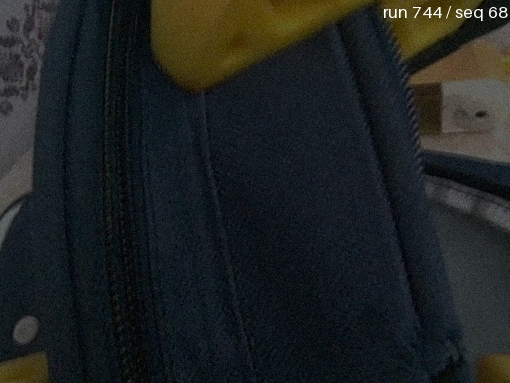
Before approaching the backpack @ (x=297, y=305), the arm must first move 0.003 m to the right and 0.020 m up.
